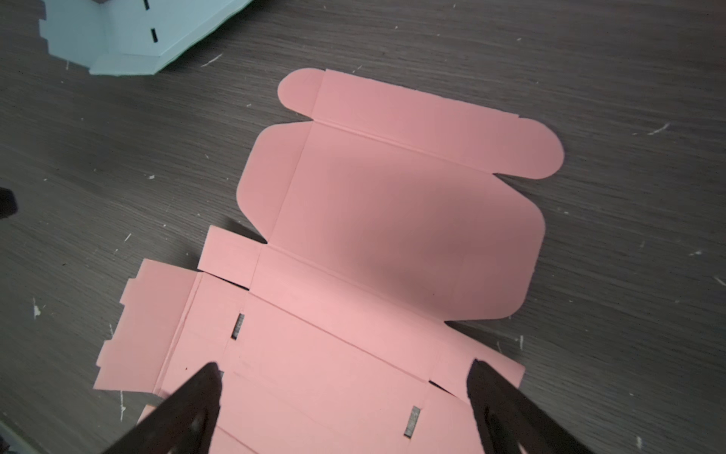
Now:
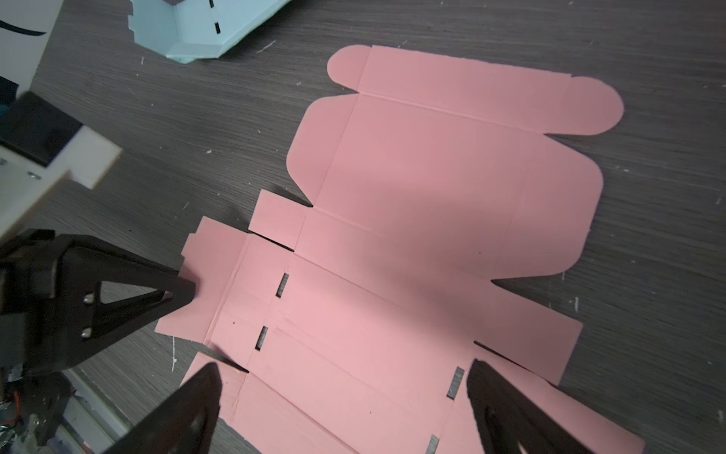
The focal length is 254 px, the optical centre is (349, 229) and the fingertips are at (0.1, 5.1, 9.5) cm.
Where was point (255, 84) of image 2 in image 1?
[201, 103]
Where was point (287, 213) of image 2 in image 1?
[239, 250]
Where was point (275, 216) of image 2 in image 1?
[227, 254]
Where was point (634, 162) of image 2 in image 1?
[573, 204]
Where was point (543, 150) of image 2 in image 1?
[492, 190]
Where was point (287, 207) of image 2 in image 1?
[239, 243]
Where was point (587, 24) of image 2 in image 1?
[533, 63]
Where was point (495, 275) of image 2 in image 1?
[448, 316]
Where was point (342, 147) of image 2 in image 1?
[296, 179]
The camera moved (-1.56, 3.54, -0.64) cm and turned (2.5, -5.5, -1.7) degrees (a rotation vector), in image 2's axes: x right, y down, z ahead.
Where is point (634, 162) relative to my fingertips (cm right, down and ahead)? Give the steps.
In image 1: (573, 204)
Lens distortion: small
Without the rotation = (573, 204) rotated by (-2.5, 5.5, 1.7) degrees = (620, 221)
Disparity in y = 221 - 162 = 59 px
Pixels from centre = 221 - 229 = -8 px
Depth = (focal length · move down - pixels from centre · move ahead) / disparity = (254 · 3.54 - (-8) · (-0.64)) / 59 = (899.16 - 5.12) / 59 = 894.04 / 59 = 15.2 cm
Right of the camera ≈ 17.1 cm
Down from the camera ≈ -3.7 cm
From the fingertips = (right, down, depth) - fingertips = (17.1, -3.7, 15.2) - (0.1, 5.1, 9.5) = (17.0, -8.8, 5.7) cm
Would the fingertips close on that exact spot? no
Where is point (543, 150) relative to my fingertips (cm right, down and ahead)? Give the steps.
In image 1: (492, 190)
Lens distortion: small
Without the rotation = (492, 190) rotated by (-2.5, 5.5, 1.7) degrees = (526, 204)
Disparity in y = 204 - 150 = 54 px
Pixels from centre = 204 - 229 = -25 px
Depth = (focal length · move down - pixels from centre · move ahead) / disparity = (254 · 3.54 - (-25) · (-0.64)) / 54 = (899.16 - 16) / 54 = 883.16 / 54 = 16.4 cm
Right of the camera ≈ 12.6 cm
Down from the camera ≈ -4.7 cm
From the fingertips = (right, down, depth) - fingertips = (12.6, -4.7, 16.4) - (0.1, 5.1, 9.5) = (12.5, -9.8, 6.9) cm
Would the fingertips close on that exact spot? no
